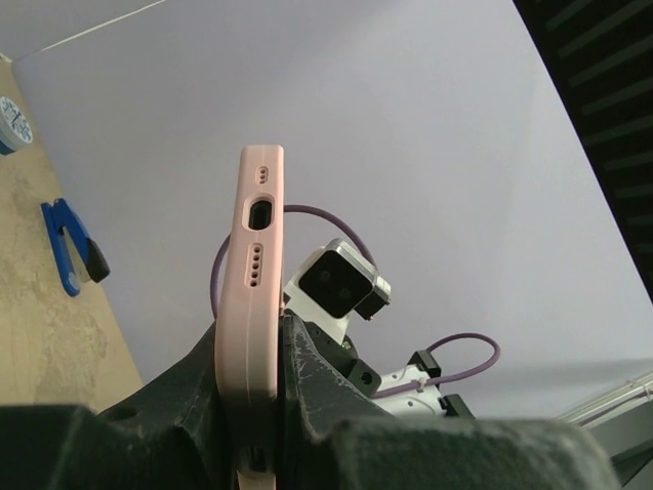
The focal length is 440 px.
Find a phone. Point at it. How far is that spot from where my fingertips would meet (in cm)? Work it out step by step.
Where the fingertips would meet: at (261, 324), depth ≈ 14.8 cm
Phone: at (249, 310), depth ≈ 9.0 cm
Ahead = object depth - fingertip depth = 9.0 - 14.8 = -5.8 cm
Right of the fingertips ≈ 0.1 cm
Down from the fingertips ≈ -1.3 cm
Total distance = √(ahead² + right² + down²) = √((-5.8)² + 0.1² + (-1.3)²) = 5.9 cm
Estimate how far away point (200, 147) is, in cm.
81.0
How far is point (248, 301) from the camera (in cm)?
9.1
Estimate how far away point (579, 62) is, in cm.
258.7
